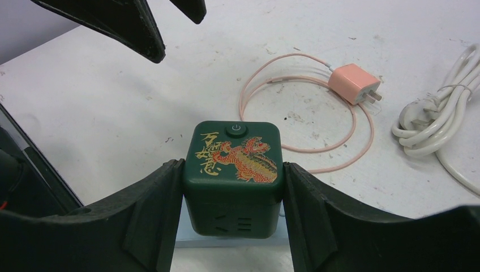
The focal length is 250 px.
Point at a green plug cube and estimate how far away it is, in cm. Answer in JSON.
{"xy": [234, 164], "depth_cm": 13.3}
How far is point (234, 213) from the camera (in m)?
0.137
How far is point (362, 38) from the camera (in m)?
0.383
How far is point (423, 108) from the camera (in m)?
0.245
